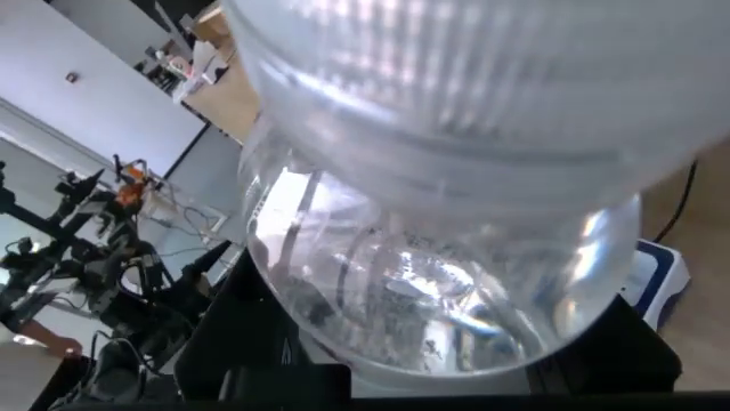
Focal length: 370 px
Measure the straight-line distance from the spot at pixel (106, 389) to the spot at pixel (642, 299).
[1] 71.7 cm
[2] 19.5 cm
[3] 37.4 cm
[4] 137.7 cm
[1] 71.7 cm

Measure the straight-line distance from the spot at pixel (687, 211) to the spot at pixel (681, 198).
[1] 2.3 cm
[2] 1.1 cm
[1] 2.3 cm

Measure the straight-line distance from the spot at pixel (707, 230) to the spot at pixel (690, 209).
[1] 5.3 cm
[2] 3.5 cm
[2] 3.5 cm

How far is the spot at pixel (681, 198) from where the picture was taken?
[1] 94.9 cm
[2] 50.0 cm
[2] 50.0 cm

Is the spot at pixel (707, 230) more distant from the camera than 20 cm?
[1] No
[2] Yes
[2] Yes

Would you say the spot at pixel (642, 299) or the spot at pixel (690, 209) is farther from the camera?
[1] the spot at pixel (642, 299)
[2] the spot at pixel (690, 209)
[2] the spot at pixel (690, 209)

